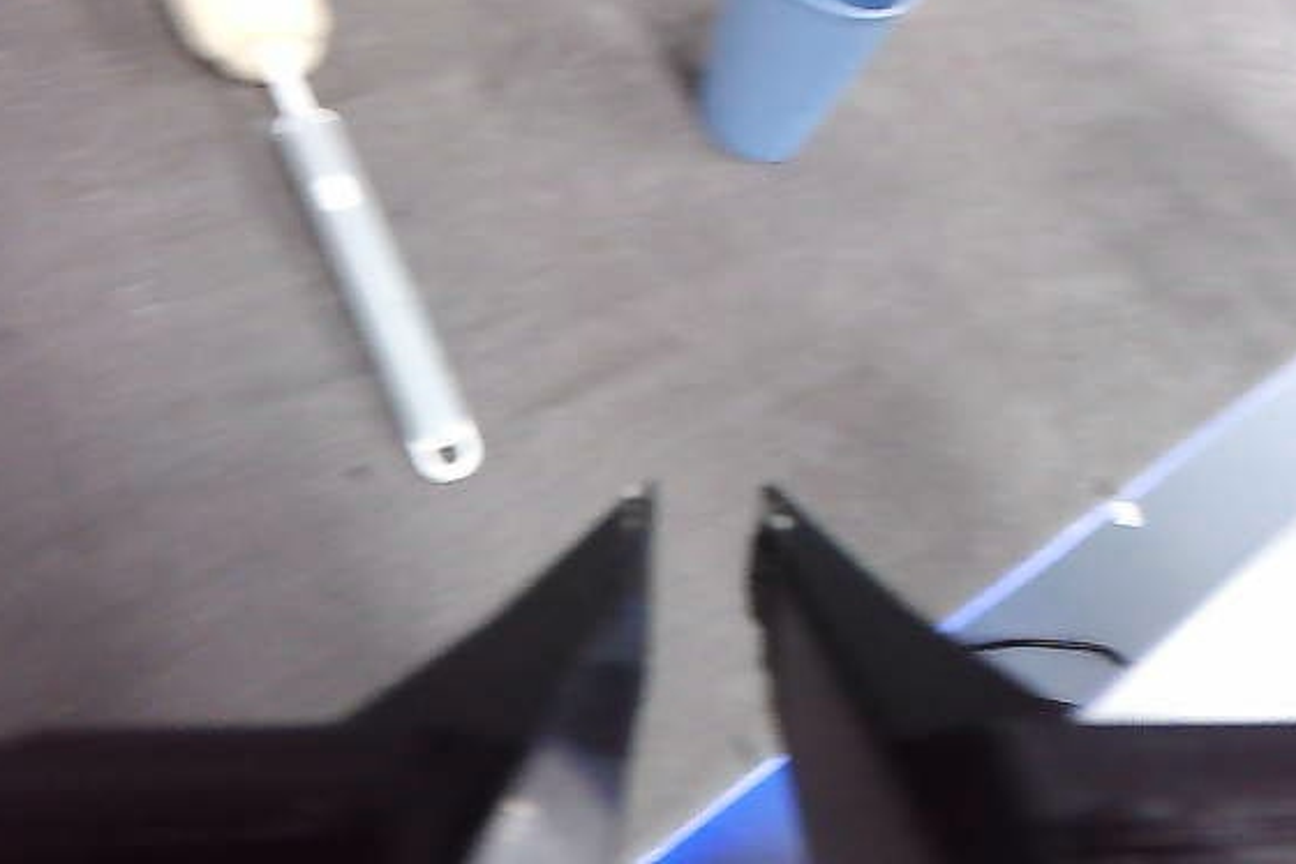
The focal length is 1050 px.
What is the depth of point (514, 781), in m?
0.07
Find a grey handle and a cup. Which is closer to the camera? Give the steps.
Grey handle: at (444, 447), depth ≈ 37.0 cm
Cup: at (793, 45), depth ≈ 45.6 cm
Compare the depths: 37.0 < 45.6
Answer: grey handle
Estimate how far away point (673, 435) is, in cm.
41.1
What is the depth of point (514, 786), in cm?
7.1
